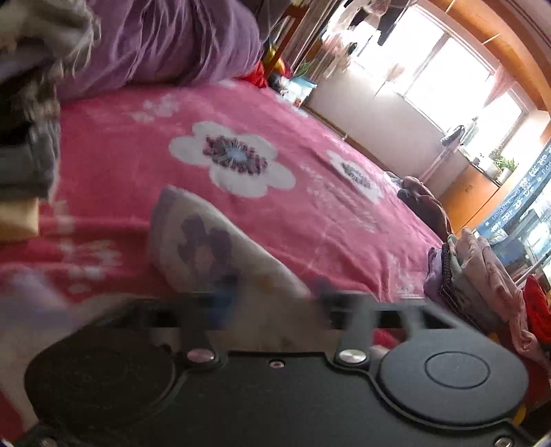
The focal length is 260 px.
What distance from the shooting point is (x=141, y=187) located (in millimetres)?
270

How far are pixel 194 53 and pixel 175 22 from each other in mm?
102

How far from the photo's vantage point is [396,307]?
8.3 centimetres

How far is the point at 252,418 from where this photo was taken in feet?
0.137

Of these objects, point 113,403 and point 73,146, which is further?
point 73,146

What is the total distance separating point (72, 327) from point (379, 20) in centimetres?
275.0

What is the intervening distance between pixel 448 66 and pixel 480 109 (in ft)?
2.139

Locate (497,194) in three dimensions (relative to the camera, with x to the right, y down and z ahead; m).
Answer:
(1.990, -0.253, 1.672)

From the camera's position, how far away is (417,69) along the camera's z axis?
2291 millimetres

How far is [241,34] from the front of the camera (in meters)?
0.500

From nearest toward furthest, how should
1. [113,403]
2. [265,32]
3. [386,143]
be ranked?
1. [113,403]
2. [265,32]
3. [386,143]

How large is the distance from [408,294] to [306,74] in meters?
2.791

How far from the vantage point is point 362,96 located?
2.680 metres

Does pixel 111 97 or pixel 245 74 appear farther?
pixel 245 74

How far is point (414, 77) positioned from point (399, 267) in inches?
116.51

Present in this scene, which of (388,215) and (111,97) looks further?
(388,215)

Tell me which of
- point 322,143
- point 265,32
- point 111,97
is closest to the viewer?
point 111,97

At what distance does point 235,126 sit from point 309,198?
0.754 feet

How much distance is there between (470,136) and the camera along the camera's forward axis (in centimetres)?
231.1

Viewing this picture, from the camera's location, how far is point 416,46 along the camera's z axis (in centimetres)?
213.9

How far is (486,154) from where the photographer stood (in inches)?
86.96

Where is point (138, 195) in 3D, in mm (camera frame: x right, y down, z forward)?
(-158, -31, 261)

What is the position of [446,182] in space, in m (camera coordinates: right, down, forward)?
(2.113, -0.501, 2.680)
